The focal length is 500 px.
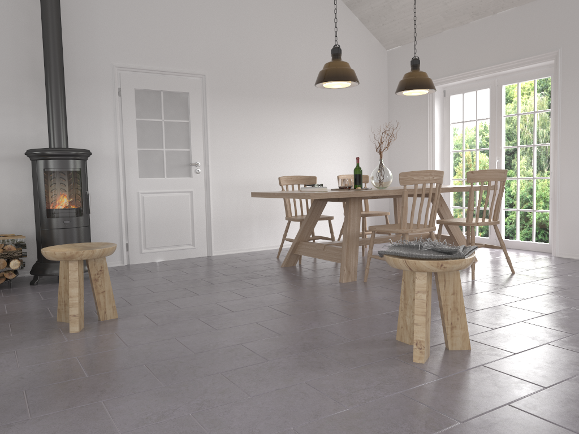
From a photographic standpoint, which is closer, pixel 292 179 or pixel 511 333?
pixel 511 333

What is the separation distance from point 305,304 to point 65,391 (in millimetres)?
1699

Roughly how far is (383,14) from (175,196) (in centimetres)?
355

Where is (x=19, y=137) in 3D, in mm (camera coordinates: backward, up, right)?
(-4721, 748, -2542)

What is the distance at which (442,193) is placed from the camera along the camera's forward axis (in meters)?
6.60

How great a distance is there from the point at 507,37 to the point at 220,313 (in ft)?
14.5

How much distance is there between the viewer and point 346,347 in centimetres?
254

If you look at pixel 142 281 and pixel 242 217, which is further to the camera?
pixel 242 217

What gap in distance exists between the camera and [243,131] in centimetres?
595

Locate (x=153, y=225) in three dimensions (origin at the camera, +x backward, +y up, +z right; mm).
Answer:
(-5432, -89, -1473)

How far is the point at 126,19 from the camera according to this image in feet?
17.0

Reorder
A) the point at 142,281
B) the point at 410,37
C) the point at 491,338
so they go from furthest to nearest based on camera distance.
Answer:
the point at 410,37
the point at 142,281
the point at 491,338

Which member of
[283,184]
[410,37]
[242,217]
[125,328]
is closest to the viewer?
[125,328]

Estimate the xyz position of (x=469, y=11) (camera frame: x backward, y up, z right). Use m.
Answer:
(-5.72, 2.35, 2.05)

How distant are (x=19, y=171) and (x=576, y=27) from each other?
551 centimetres

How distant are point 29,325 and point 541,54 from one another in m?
5.22

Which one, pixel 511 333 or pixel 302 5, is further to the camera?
pixel 302 5

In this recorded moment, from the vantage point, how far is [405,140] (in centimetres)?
687

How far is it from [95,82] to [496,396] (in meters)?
4.64

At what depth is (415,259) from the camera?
2.38 meters

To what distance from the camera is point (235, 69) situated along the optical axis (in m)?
5.85

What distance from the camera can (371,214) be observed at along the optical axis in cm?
553

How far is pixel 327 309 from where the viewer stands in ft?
10.8
